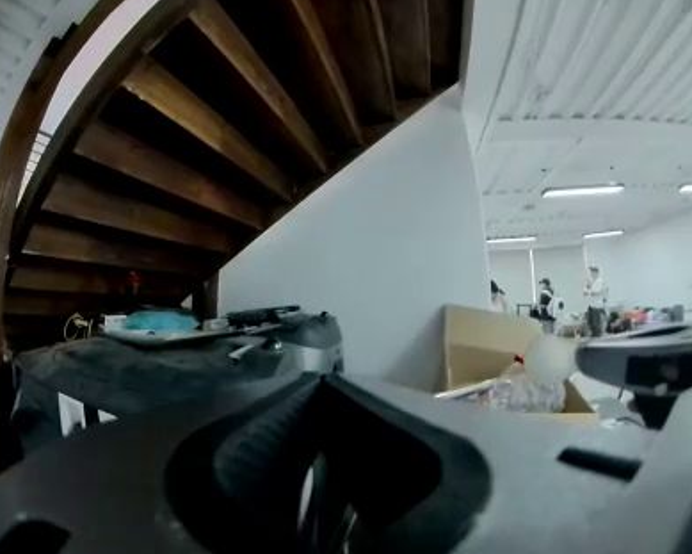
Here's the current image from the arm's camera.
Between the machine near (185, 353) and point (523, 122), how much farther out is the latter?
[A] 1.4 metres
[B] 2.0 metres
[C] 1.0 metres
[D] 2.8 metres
A
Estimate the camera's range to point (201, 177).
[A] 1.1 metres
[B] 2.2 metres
A
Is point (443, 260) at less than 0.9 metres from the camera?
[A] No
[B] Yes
A
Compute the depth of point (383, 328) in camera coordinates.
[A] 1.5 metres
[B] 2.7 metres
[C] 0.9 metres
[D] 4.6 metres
A
